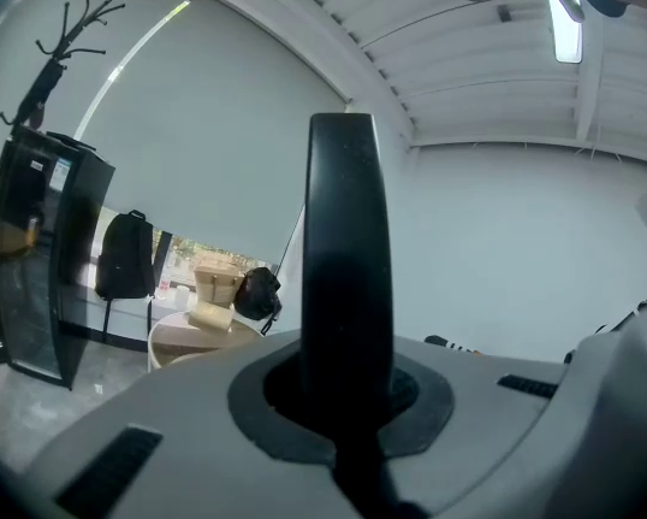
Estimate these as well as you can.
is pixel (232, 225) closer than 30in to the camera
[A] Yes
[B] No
[B]
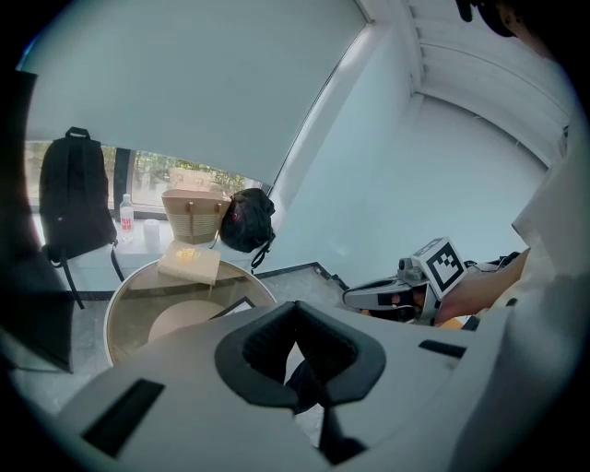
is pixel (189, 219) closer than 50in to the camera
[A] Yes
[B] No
[A]
